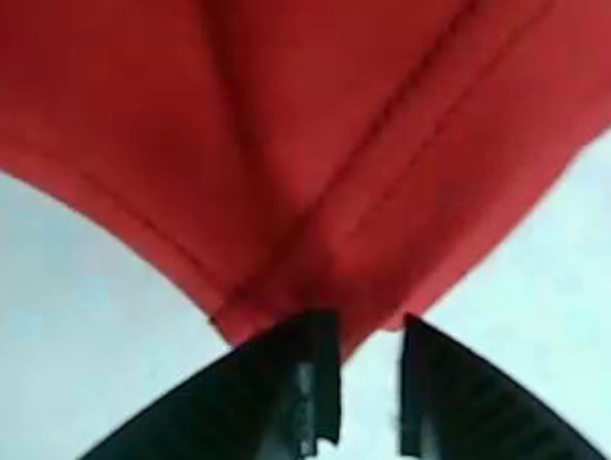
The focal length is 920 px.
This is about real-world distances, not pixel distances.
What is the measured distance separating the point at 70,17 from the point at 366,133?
4.8cm

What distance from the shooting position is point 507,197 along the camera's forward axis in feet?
0.466

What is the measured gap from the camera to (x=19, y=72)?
0.146m

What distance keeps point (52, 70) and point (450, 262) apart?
0.225ft

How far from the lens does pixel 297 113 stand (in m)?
0.139

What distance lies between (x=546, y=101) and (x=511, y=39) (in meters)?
0.011

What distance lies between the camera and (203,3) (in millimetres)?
137

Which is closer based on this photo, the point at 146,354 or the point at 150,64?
the point at 150,64

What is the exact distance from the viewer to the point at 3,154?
15.3 cm

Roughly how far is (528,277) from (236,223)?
0.049 m

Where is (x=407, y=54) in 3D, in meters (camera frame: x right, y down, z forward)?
(0.015, -0.026, 0.133)

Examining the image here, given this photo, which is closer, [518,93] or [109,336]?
[518,93]

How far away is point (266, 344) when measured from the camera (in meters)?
0.127

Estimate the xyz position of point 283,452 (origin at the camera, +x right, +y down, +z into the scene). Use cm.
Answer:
(-0.3, 2.8, 11.8)

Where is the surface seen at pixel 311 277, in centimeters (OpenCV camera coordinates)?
(0.1, 0.8, 15.1)

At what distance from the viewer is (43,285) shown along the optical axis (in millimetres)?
166

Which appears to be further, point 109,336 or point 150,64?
point 109,336

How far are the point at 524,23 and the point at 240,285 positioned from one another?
63mm

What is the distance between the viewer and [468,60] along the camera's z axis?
0.131 meters

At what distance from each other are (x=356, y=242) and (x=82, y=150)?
46 mm

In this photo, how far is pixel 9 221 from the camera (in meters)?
0.160
